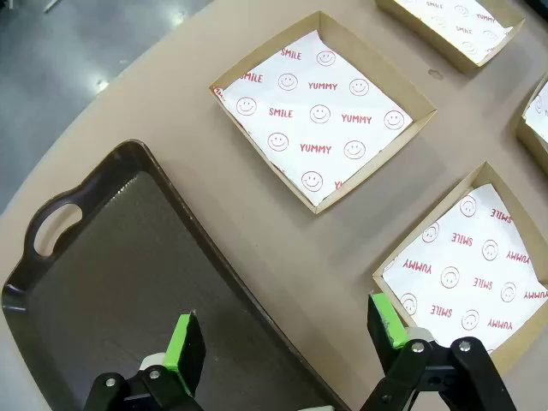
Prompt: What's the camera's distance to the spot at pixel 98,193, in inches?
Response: 11

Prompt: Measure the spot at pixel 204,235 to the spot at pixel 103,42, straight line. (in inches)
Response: 50

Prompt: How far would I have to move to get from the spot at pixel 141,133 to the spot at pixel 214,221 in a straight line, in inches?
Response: 5

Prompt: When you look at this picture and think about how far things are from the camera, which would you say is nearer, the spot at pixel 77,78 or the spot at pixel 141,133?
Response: spot at pixel 141,133

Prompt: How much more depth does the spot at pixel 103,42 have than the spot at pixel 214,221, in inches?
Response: 31

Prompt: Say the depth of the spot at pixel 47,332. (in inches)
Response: 10

